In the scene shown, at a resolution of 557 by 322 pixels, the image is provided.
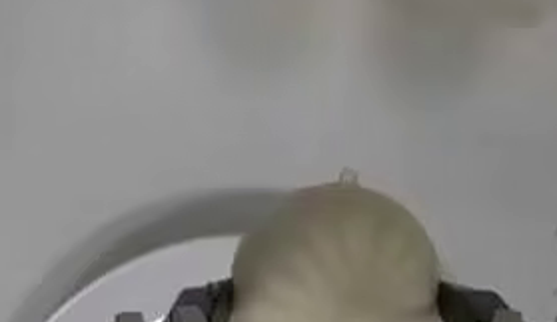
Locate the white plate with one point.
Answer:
[110, 313]

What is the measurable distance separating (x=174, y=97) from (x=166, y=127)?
19 millimetres

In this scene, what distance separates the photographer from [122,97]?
15.83 inches

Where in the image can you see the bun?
(336, 271)

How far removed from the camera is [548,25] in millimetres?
419

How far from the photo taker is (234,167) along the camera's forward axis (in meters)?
0.41

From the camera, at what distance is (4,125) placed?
39.8 cm

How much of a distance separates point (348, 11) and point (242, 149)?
0.11 meters

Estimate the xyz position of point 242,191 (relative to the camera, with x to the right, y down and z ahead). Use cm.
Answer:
(-2.2, 1.8, 40.8)

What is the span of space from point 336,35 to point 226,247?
14.8cm

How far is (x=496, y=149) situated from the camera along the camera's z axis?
0.42 metres

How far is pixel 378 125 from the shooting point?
0.41 meters

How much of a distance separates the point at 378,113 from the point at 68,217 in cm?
20.1

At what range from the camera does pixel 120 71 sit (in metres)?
0.40

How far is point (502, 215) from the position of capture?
41.9 centimetres

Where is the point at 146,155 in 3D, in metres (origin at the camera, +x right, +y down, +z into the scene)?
(-0.080, -0.004, 0.403)
